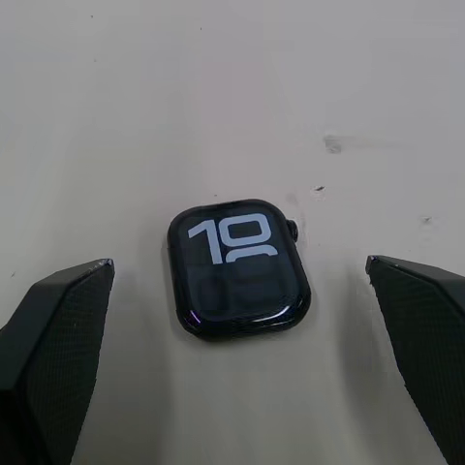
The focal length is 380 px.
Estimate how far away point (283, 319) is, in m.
0.096
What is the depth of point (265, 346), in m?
0.098
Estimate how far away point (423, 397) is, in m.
0.077
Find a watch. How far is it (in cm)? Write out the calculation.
Pixel: (238, 265)
Edge pixels: (171, 278), (299, 260)
Apparent span = √((299 - 171)² + (278 - 260)²) = 129 px
Physical span ≈ 3.6 cm
Depth = focal length × physical span / apparent span = 380 × 3.6 / 129 = 10.6 cm
